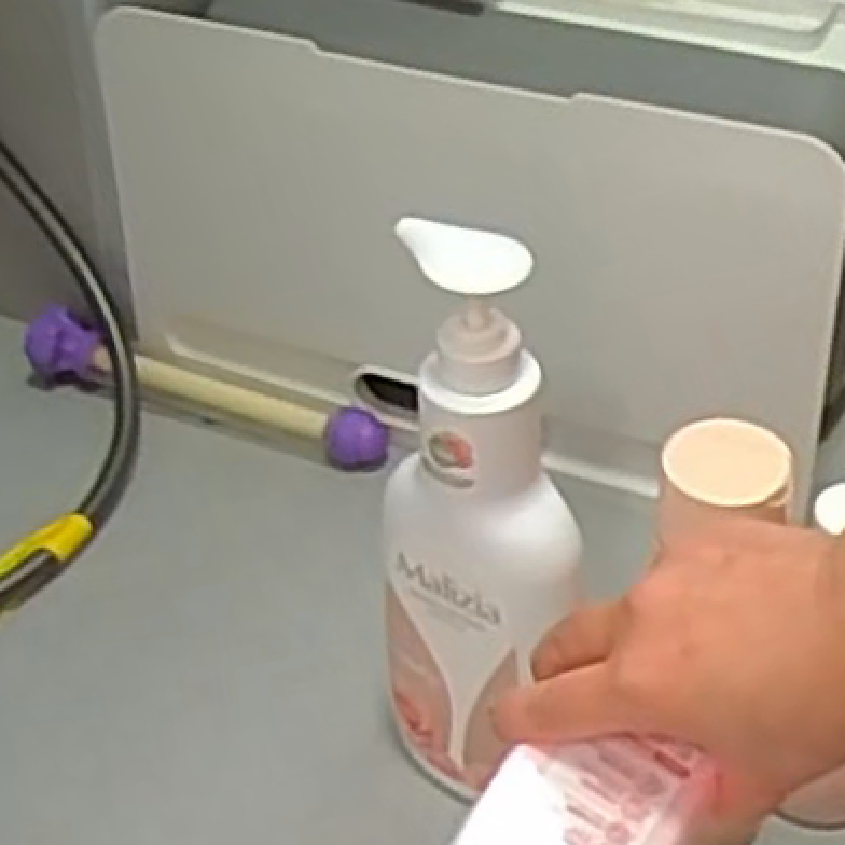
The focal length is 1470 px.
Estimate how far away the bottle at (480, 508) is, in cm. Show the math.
Endpoints: (466, 226), (466, 800)
Actual span ~ 26.1 cm
Span in the image = 800 - 226 = 574 px
Distance from the camera = focal length * actual span / span in the image = 1470 * 26.1 / 574 = 66.8 cm
